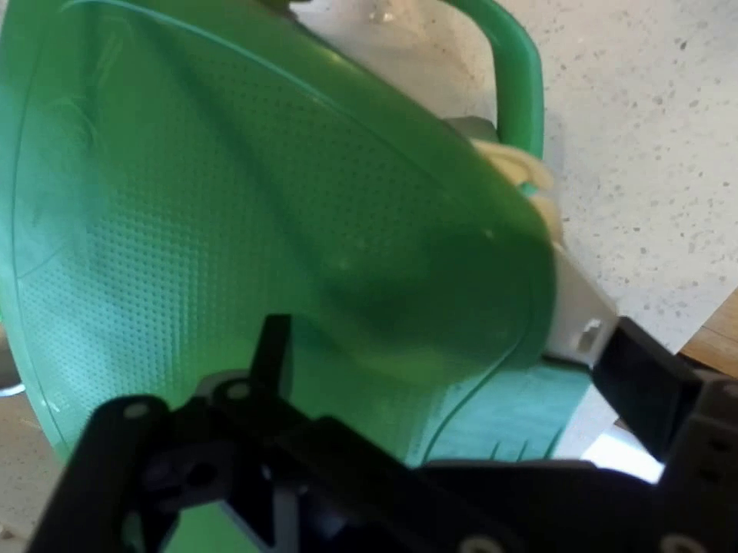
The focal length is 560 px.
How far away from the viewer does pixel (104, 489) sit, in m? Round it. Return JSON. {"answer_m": 0.09}
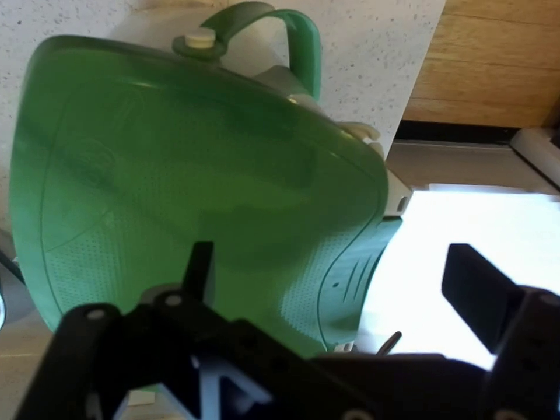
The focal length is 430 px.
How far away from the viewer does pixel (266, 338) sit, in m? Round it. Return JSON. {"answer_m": 0.09}
